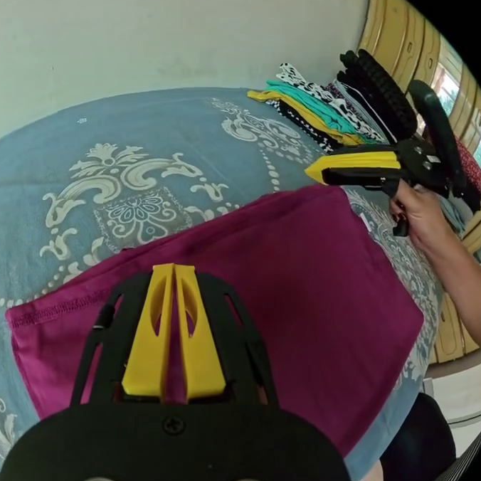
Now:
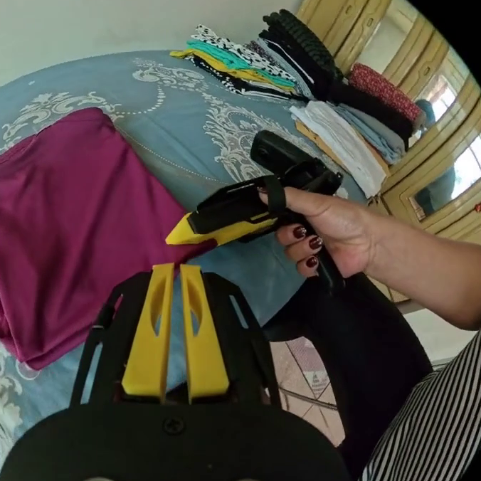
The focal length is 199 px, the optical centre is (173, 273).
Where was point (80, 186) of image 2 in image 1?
hidden
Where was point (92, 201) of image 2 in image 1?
hidden
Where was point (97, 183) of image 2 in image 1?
hidden
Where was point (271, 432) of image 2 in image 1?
on the gripper
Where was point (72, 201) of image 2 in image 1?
hidden
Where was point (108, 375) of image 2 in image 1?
on the gripper
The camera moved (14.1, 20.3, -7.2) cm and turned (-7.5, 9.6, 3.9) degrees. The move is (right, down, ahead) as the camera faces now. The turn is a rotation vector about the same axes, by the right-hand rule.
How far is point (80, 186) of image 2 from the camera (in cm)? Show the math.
In image 1: hidden, so can't triangulate
Depth by eye ≈ 24.5 cm
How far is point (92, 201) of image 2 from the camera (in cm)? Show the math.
In image 1: hidden, so can't triangulate
Depth by eye ≈ 24.1 cm
